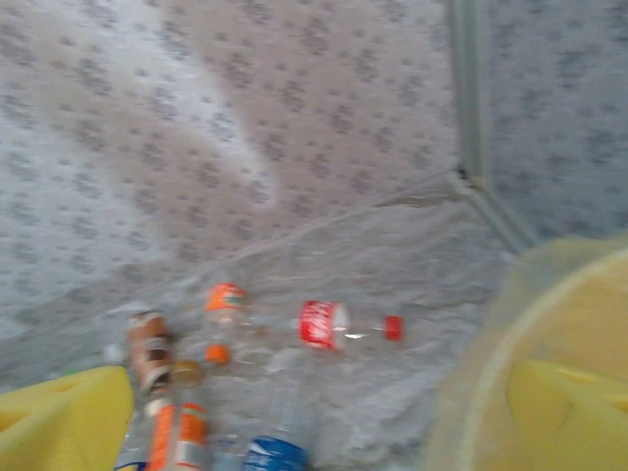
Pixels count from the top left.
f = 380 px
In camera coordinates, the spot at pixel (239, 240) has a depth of 722 millimetres.
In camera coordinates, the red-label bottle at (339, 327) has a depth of 482 millimetres.
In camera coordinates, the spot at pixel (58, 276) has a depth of 692 millimetres.
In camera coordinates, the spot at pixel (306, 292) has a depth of 602 millimetres.
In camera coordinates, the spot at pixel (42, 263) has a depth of 668 millimetres.
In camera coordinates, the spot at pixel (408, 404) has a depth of 440 millimetres.
